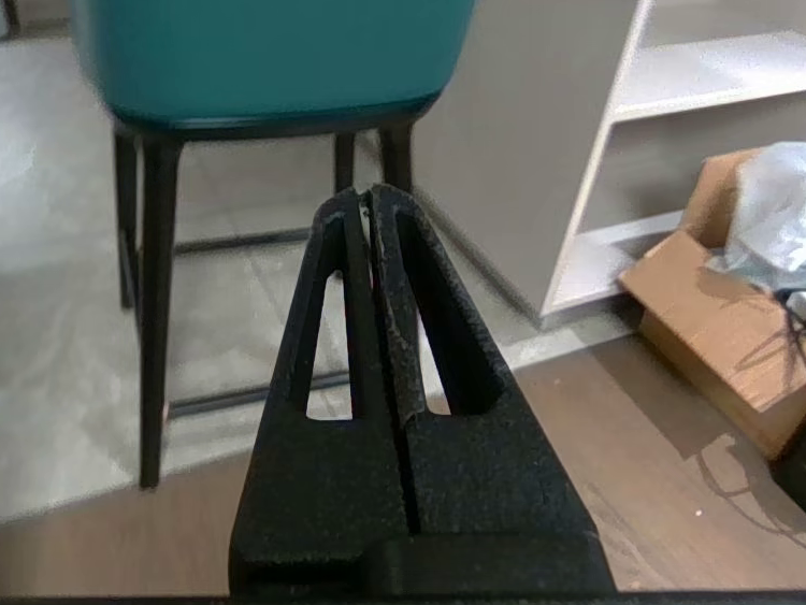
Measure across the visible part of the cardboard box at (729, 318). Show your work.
Physical span ≈ 37.6 cm
Opposite edges: (685, 209), (783, 448)
Span in pixels = √((783 − 685)² + (448 − 209)²) = 258 px
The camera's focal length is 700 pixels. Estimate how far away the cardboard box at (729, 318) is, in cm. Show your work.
Depth = focal length × physical span / span in pixels = 700 × 37.6 / 258 = 102.0 cm
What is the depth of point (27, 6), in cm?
218.6
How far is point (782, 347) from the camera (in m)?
0.93
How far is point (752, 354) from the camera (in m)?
0.95
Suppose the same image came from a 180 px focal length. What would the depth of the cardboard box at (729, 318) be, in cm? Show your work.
Depth = focal length × physical span / span in pixels = 180 × 37.6 / 258 = 26.2 cm
